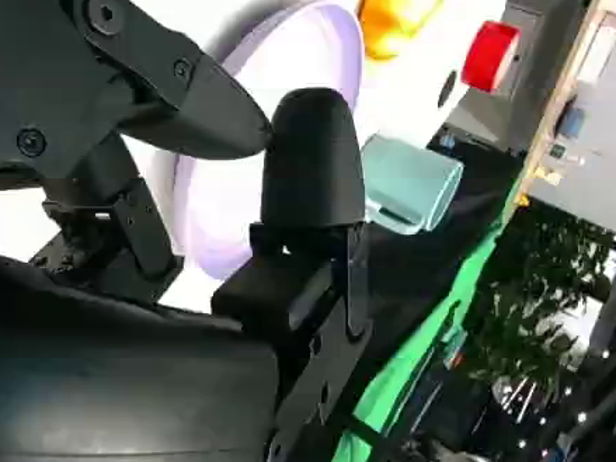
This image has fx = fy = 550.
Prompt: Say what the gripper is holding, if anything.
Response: The gripper isn't holding anything between its black fingers.

Prompt: Which is nearer to us in this shot, the plate at (235, 187) or the mug at (413, 184)?
Response: The plate.

Prompt: Can you tell how far the surface at (577, 77) is from the camera?
Response: 2.13 metres.

Prompt: What's the camera's distance to the surface at (226, 41)?
Response: 0.30 metres.

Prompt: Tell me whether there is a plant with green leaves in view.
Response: Yes, there is a leafy green plant in the background.

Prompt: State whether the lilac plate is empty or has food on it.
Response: The visible part of the lilac plate is empty.

